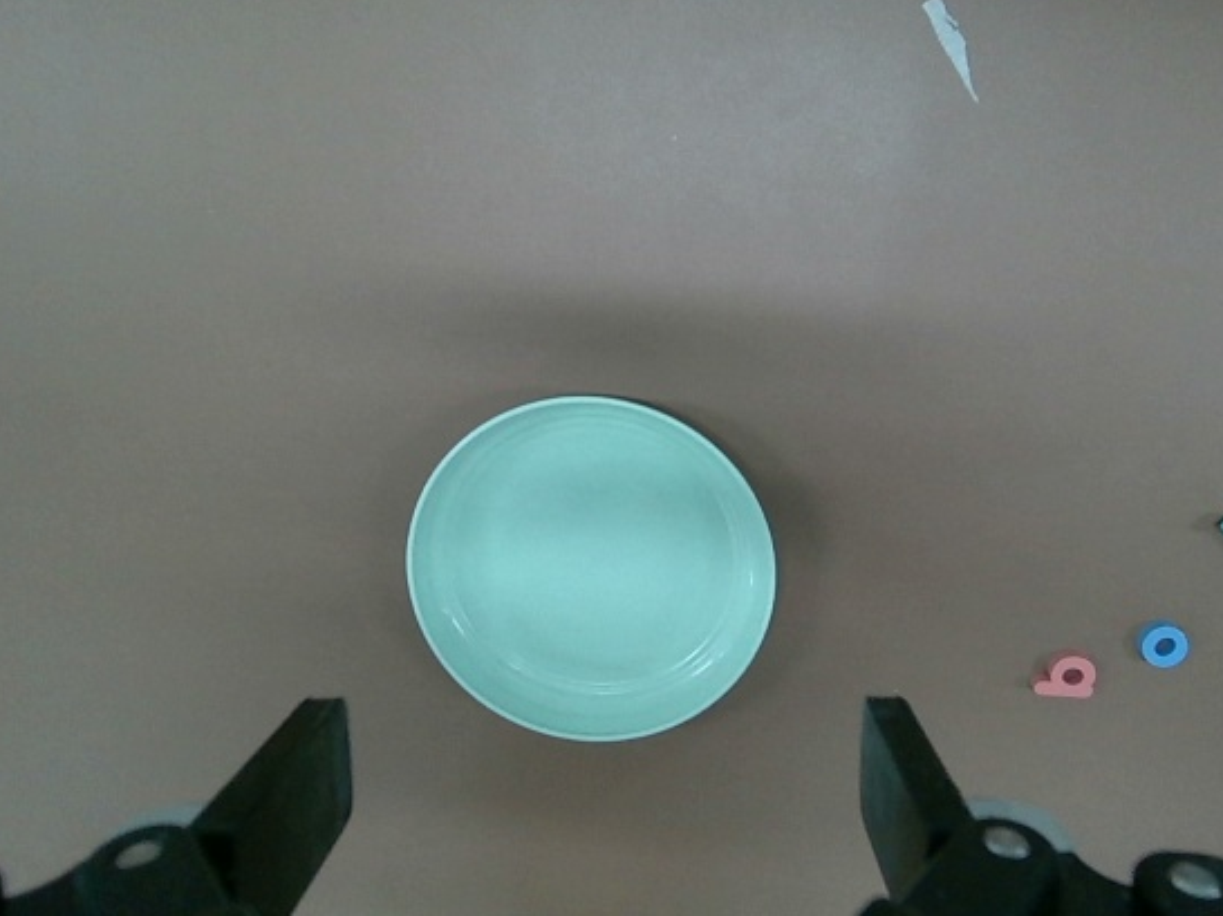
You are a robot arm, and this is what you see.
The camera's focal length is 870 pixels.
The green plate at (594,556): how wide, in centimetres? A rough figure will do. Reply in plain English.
To fit around the green plate at (594,556), the fingers should spread 20cm.
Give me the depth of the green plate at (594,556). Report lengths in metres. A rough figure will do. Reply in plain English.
From where the picture was taken, the green plate at (594,556) is about 0.48m away.
